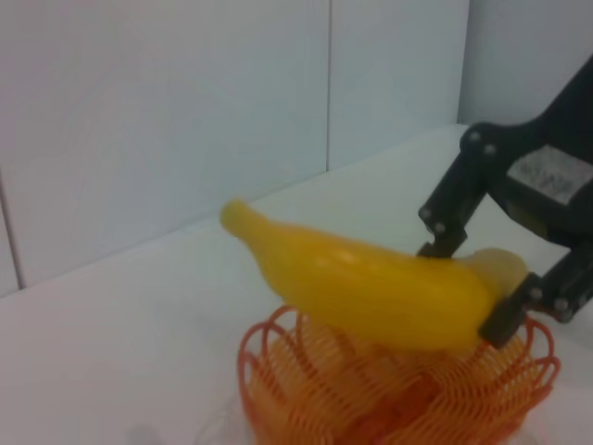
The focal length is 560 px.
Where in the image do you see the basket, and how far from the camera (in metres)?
(306, 390), 0.323 metres

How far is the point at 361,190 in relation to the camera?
2.123ft

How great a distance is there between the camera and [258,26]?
0.55 m

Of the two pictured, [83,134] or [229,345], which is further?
[83,134]

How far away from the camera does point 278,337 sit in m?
0.37

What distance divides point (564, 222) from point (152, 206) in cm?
36.1

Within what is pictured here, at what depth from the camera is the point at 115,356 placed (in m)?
0.36

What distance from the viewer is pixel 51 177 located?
425 mm

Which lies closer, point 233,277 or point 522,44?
point 233,277

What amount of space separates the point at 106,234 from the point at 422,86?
0.54 m

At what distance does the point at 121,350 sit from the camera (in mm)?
366

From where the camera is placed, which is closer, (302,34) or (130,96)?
(130,96)

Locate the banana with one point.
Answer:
(371, 288)

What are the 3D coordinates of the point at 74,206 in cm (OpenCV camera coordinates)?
(-16.9, -1.5, 44.6)

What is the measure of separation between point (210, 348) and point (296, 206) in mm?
259

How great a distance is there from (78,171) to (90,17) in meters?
0.11

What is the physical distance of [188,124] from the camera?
1.675 feet

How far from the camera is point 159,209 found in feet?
1.68

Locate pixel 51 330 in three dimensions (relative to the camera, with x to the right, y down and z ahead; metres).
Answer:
(-0.163, 0.072, 0.389)
